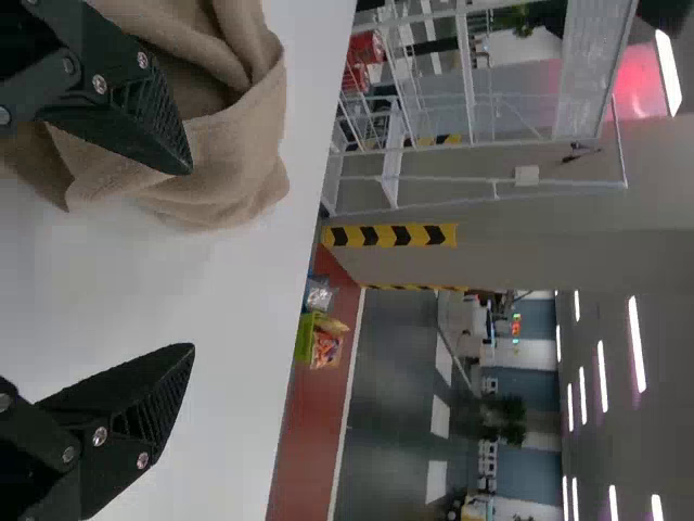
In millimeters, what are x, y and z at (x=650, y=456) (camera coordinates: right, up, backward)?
(3708, -2475, -5263)

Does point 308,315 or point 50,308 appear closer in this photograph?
point 50,308

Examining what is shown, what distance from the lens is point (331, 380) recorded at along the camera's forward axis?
273.7cm

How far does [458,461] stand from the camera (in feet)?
29.570

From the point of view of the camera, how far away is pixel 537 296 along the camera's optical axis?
44.638 ft

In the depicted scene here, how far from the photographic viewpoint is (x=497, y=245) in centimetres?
229.9

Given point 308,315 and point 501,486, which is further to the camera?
point 501,486

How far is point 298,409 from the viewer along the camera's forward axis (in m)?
2.307

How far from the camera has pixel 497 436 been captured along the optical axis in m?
12.606

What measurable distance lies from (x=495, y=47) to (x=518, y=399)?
9.744 metres

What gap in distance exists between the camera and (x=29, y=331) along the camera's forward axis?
260mm

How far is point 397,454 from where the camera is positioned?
435.4 cm

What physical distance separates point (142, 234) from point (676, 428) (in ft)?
18.867

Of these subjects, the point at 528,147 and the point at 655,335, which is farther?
the point at 655,335

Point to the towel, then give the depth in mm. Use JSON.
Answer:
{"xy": [234, 141], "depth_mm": 266}

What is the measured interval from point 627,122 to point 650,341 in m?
4.224

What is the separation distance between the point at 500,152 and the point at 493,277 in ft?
2.535

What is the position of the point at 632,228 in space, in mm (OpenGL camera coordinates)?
(1323, 139, -1996)
